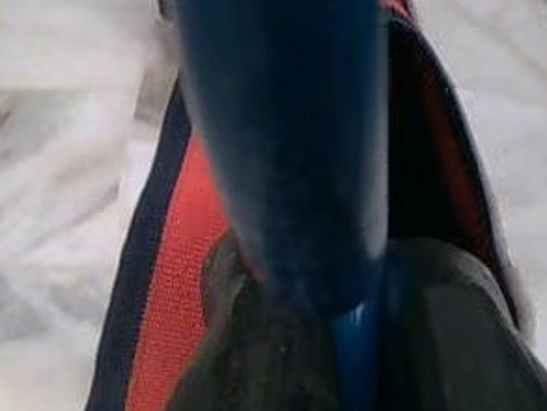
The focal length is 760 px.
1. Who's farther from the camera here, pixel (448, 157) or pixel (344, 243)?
Pixel (448, 157).
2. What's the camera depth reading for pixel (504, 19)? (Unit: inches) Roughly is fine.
Approximately 50 inches.
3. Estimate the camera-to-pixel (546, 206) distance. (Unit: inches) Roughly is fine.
Approximately 42 inches.
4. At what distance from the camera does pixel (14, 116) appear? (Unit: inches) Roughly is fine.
Approximately 46 inches.
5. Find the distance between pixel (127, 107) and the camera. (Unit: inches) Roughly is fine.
Approximately 46 inches.
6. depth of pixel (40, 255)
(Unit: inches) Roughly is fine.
Approximately 40 inches.
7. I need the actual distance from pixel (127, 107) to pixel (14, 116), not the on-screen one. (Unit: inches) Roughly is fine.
Approximately 7 inches.
